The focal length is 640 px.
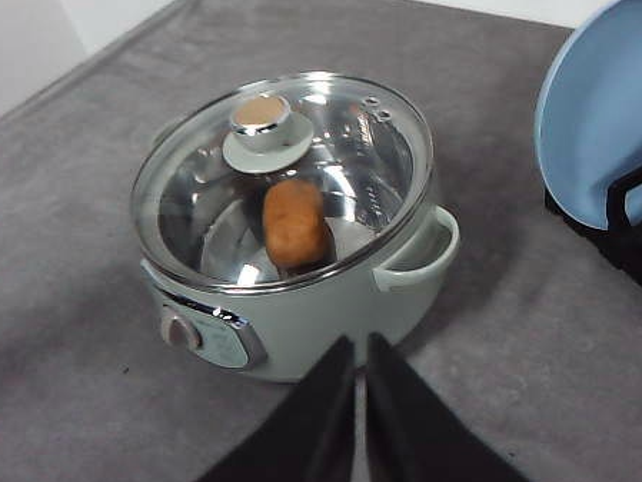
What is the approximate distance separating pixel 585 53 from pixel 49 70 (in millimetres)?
1383

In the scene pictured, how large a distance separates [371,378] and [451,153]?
0.591 meters

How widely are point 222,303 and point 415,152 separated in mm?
184

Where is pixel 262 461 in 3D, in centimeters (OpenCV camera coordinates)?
(-0.7, 2.7, 8.2)

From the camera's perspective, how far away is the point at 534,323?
522mm

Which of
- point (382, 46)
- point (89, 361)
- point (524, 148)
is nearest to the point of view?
point (89, 361)

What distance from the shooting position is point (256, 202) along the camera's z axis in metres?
0.609

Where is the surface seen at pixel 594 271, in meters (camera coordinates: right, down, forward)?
(0.233, 0.026, 0.543)

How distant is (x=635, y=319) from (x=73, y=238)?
1.823 ft

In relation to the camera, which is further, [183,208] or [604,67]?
[183,208]

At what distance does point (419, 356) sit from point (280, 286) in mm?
156

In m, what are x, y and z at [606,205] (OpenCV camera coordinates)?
(0.235, -0.029, 0.520)

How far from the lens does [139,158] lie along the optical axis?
30.73 inches

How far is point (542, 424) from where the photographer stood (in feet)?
1.537

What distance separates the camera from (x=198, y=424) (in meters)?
0.530

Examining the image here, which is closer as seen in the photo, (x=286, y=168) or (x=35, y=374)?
(x=286, y=168)

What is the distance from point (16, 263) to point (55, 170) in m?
0.146

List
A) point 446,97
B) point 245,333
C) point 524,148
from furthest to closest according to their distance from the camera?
point 446,97 > point 524,148 > point 245,333

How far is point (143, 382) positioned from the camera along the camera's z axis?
0.567m

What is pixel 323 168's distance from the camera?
0.602 metres

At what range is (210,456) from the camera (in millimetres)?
509

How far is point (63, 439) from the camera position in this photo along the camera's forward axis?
54.9 centimetres

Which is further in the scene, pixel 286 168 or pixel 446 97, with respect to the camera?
pixel 446 97
